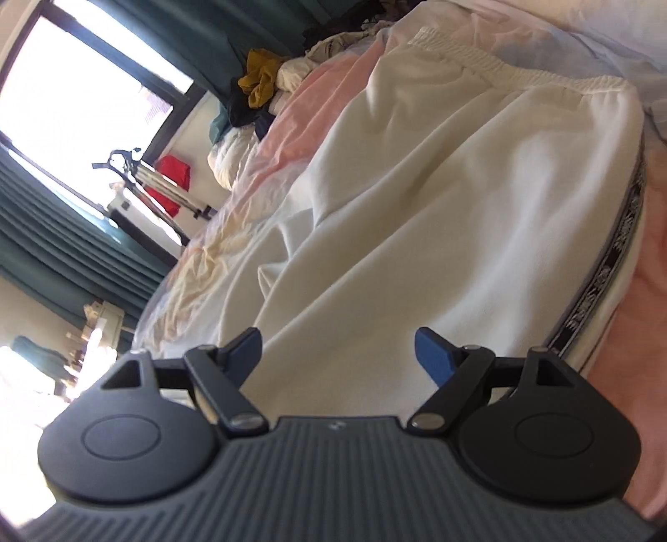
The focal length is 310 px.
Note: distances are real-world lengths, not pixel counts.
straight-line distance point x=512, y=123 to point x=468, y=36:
27.2 cm
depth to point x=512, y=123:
21.1 cm
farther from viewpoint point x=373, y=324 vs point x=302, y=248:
point x=302, y=248
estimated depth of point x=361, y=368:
23.0 cm
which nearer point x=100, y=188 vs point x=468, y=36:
point x=468, y=36
